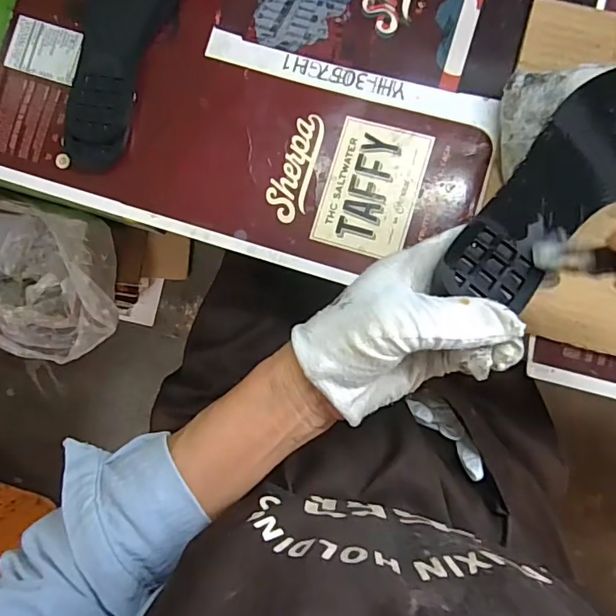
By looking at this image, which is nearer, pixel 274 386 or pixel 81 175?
pixel 274 386

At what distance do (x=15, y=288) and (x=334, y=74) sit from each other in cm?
90.6

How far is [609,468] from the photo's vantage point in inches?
51.88

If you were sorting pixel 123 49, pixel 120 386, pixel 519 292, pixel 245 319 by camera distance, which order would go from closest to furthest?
1. pixel 519 292
2. pixel 123 49
3. pixel 245 319
4. pixel 120 386

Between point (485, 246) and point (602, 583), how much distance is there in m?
1.288

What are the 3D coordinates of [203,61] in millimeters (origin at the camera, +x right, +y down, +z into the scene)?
(-87, -206, 406)

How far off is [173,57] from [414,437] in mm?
354

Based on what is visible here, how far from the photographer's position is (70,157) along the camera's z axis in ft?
1.315

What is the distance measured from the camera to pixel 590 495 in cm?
128.3

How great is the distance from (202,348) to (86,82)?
27.5 centimetres

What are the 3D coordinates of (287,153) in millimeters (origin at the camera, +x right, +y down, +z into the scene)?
(-17, -127, 408)

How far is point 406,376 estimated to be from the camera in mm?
294

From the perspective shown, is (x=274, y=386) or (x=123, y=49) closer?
(x=274, y=386)

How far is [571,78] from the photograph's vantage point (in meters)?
0.341

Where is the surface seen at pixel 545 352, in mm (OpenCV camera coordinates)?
(179, 32, 405)

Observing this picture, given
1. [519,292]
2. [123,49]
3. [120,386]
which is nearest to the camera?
[519,292]

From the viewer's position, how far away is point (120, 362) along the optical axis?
4.019 ft

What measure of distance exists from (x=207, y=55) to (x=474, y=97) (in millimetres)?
219

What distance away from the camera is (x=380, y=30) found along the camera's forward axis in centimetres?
40.4

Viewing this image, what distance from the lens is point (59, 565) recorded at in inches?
11.10

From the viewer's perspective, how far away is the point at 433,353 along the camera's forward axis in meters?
0.293

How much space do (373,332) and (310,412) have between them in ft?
0.221

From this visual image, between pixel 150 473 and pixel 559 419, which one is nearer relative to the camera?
pixel 150 473
